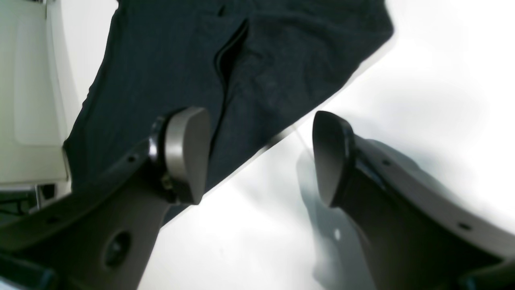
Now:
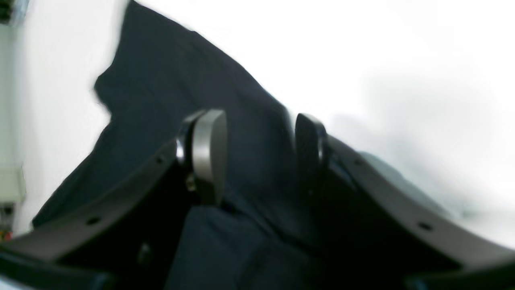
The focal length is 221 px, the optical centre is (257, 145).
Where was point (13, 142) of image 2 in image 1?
[55, 122]
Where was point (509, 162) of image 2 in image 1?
out of view
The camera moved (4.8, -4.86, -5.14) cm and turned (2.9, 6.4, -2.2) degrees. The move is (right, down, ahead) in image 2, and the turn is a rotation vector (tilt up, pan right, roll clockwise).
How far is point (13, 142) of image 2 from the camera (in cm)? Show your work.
Match in image 1: (55, 122)
Lens distortion: too large to triangulate
Depth: about 59.1 cm
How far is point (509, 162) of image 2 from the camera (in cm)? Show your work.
Match in image 1: out of view, so can't triangulate
Depth: about 13.3 cm
